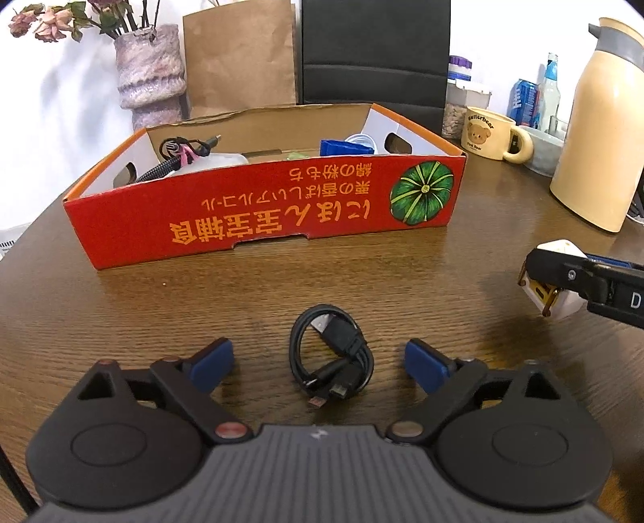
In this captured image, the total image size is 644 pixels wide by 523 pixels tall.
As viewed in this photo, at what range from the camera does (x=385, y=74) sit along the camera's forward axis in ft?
1.380

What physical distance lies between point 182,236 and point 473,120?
0.487 m

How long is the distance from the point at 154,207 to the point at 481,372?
0.214m

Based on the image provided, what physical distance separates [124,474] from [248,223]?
194 mm

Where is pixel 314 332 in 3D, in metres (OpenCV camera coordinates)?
(-0.004, 0.037, 0.172)

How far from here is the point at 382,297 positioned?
0.195 meters

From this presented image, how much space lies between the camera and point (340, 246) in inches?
9.27

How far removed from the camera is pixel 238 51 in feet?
1.361

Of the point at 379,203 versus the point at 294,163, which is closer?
the point at 294,163

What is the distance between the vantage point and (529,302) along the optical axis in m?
0.188

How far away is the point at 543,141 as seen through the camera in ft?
1.211

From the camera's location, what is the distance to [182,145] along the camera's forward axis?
0.245 metres

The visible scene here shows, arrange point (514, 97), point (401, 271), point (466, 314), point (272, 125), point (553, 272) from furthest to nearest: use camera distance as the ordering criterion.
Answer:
point (514, 97)
point (272, 125)
point (401, 271)
point (466, 314)
point (553, 272)

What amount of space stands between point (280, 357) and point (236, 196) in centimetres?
11.2

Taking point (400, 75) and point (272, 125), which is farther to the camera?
point (400, 75)

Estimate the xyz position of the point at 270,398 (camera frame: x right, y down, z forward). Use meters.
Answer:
(-0.025, 0.065, 0.140)

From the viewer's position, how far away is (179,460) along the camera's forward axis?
0.045 metres

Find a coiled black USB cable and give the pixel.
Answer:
(332, 362)

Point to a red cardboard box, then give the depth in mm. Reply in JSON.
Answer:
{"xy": [262, 225], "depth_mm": 221}
